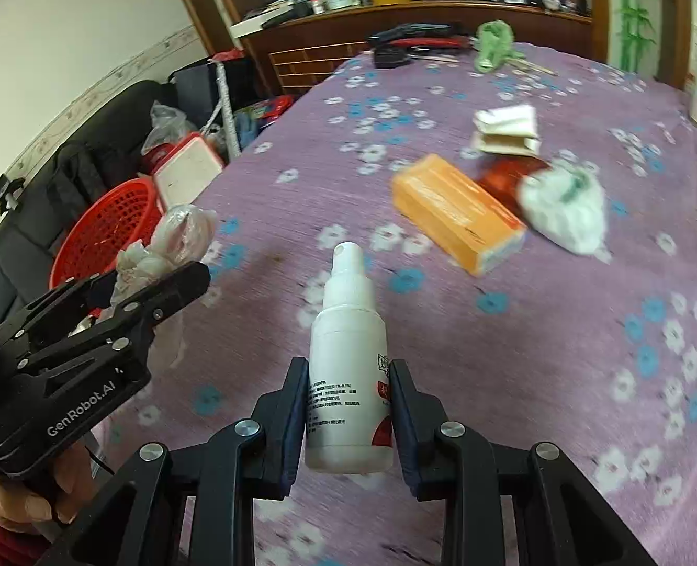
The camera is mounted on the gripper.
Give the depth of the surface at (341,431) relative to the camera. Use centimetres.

About 9.2 cm.

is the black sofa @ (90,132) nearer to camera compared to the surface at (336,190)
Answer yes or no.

No.

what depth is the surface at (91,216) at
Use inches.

About 14.6 in.

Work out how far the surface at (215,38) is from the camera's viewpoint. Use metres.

About 1.062 m.

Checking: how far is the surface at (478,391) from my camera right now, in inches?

About 6.4 in.

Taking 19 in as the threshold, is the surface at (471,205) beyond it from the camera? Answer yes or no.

No.

